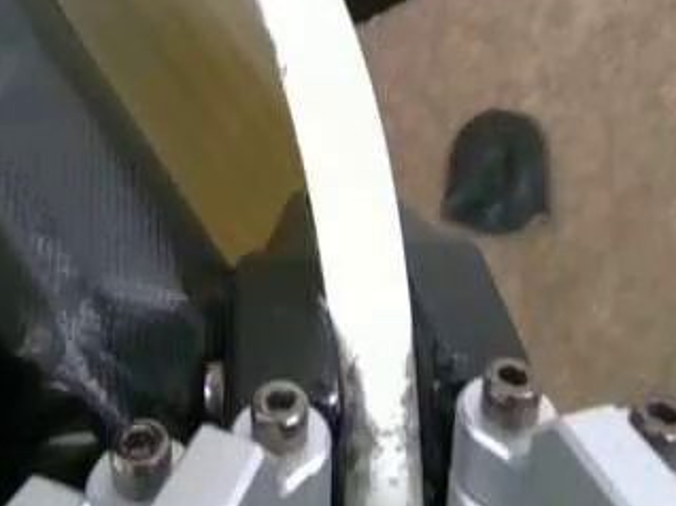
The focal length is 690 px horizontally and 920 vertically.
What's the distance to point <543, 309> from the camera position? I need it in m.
0.40 metres
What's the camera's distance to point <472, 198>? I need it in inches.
17 inches
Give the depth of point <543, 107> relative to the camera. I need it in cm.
43 centimetres
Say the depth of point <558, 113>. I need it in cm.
43 centimetres
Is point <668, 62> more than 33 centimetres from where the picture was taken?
yes
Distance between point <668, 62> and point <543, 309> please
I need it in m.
0.13 metres
